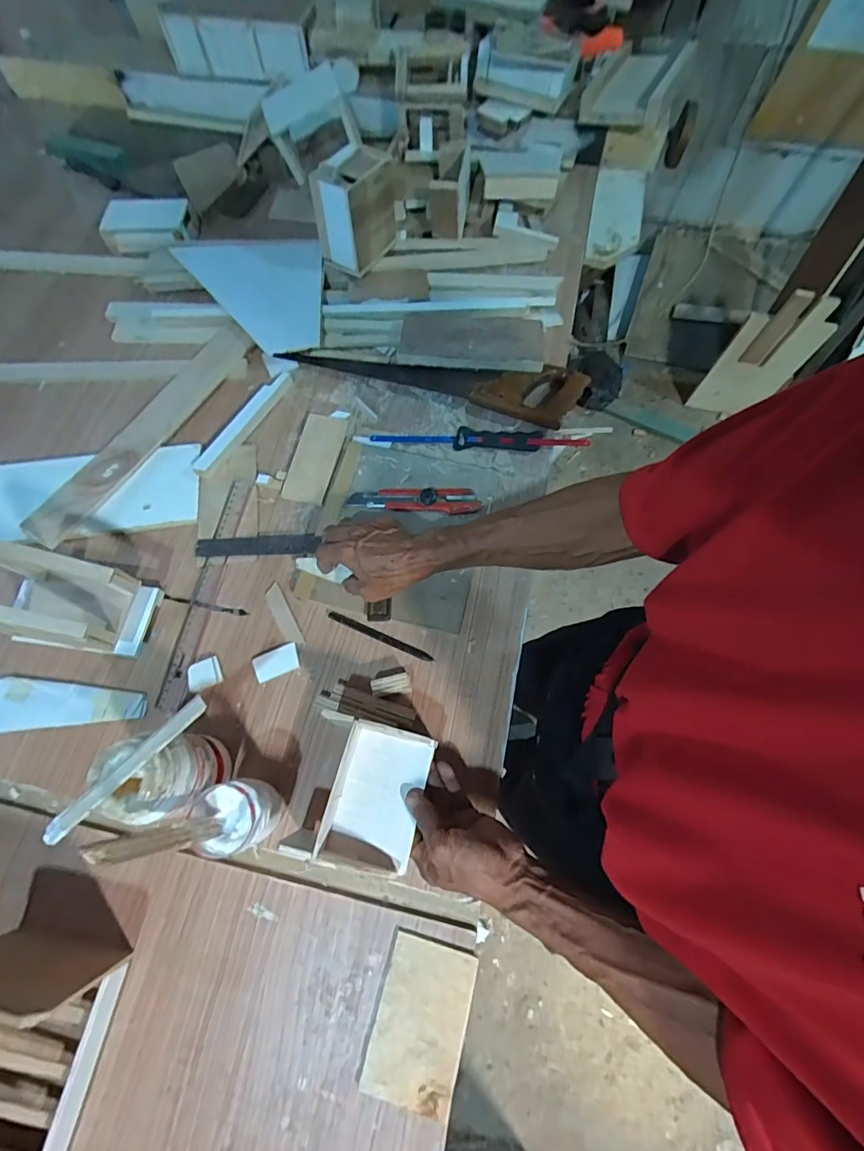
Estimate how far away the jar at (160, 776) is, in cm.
46.1
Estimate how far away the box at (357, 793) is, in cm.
45.2
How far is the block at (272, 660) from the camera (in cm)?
56.4
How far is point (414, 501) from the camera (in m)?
0.611
